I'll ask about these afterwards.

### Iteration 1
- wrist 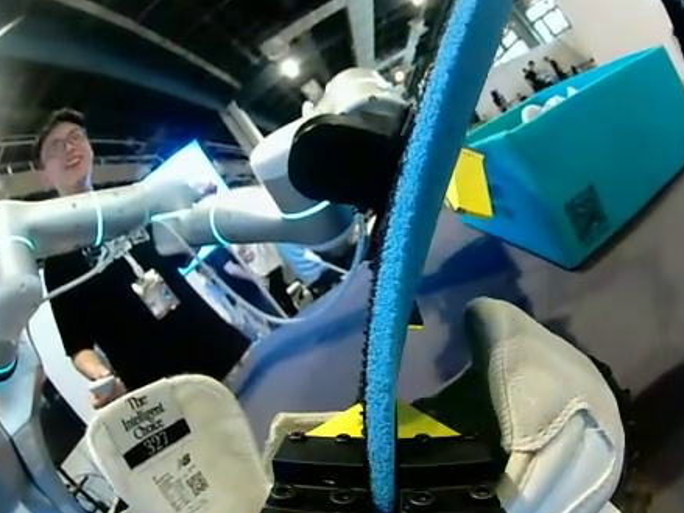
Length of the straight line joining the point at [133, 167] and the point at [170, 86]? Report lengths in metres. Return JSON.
{"estimate_m": 1.69}
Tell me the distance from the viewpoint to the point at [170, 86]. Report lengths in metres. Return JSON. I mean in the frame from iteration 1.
{"estimate_m": 4.51}

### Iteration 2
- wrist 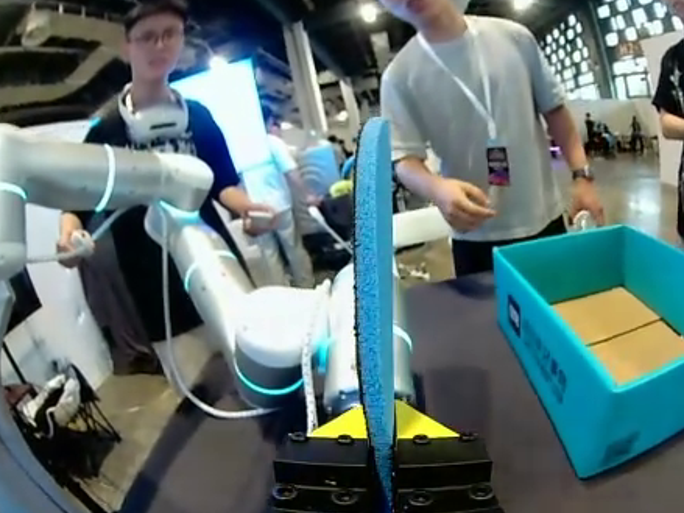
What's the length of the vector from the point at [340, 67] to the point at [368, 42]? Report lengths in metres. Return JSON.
{"estimate_m": 0.80}
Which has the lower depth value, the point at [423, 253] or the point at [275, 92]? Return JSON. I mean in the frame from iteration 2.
{"estimate": "point at [423, 253]"}
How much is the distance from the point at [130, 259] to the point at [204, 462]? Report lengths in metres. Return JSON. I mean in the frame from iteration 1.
{"estimate_m": 0.84}
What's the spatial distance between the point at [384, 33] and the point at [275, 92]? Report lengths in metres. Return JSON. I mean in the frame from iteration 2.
{"estimate_m": 2.58}
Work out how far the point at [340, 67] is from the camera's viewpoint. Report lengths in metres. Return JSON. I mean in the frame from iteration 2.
{"estimate_m": 6.02}
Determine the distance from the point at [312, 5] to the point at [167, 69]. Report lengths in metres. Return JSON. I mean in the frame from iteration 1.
{"estimate_m": 2.68}
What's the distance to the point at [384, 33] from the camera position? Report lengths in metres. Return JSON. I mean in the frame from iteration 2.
{"estimate_m": 5.63}
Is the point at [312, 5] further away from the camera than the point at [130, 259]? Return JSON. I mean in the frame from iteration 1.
{"estimate": true}
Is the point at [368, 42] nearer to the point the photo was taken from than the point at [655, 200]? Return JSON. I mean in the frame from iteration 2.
{"estimate": false}
